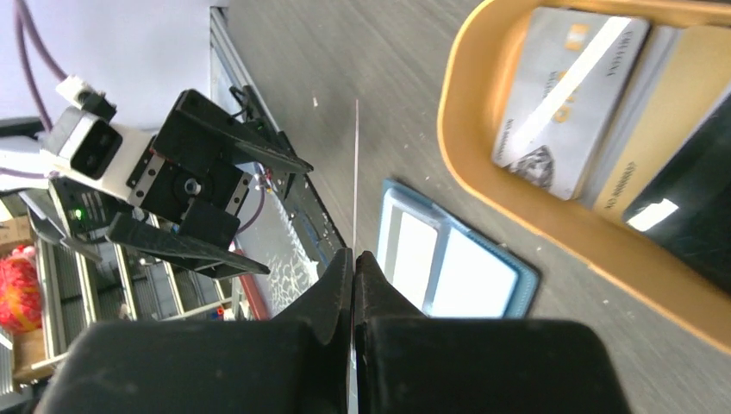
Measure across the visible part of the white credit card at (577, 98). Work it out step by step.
Physical span ≈ 5.4 cm
Endpoints: (516, 72), (612, 113)
Span in the image = √((612 − 516)² + (113 − 72)²) = 104 px
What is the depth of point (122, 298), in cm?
381.3
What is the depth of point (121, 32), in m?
0.65
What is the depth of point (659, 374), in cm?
18.7
